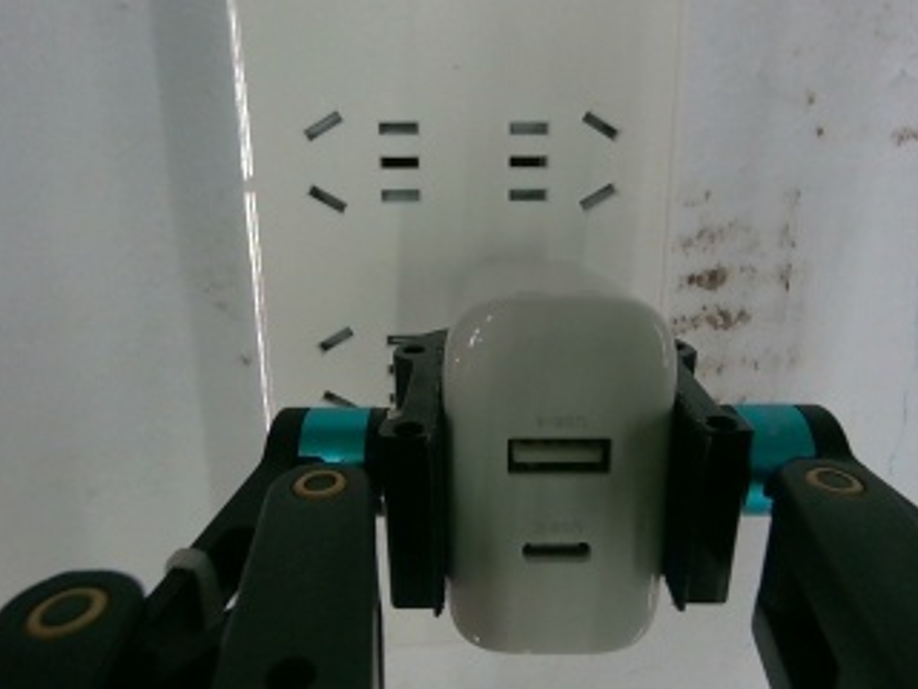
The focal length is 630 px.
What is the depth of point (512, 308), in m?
0.080
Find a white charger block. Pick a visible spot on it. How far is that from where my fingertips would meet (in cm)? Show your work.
Where the fingertips would meet: at (521, 380), depth ~ 11.2 cm
White charger block: at (560, 360), depth ~ 8.0 cm
Ahead = object depth - fingertip depth = 8.0 - 11.2 = -3.2 cm
Right of the fingertips ~ 0.3 cm
Down from the fingertips ~ -0.4 cm
Total distance = sqrt(ahead**2 + right**2 + down**2) = sqrt((-3.2)**2 + 0.3**2 + (-0.4)**2) = 3.2 cm
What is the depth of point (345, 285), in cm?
12.7
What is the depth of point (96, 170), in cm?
14.4
